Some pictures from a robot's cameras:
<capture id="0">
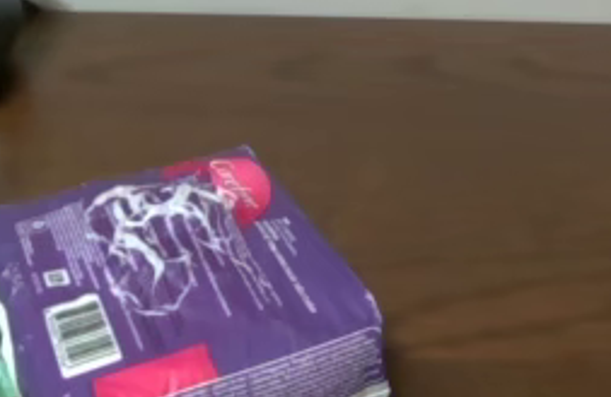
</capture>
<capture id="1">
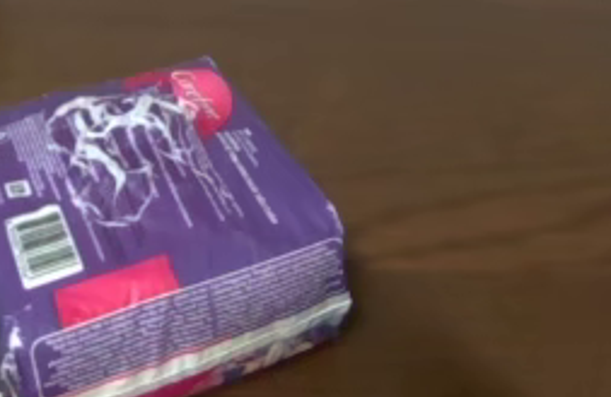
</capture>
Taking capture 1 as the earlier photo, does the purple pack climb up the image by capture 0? no
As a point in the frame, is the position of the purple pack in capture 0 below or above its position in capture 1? below
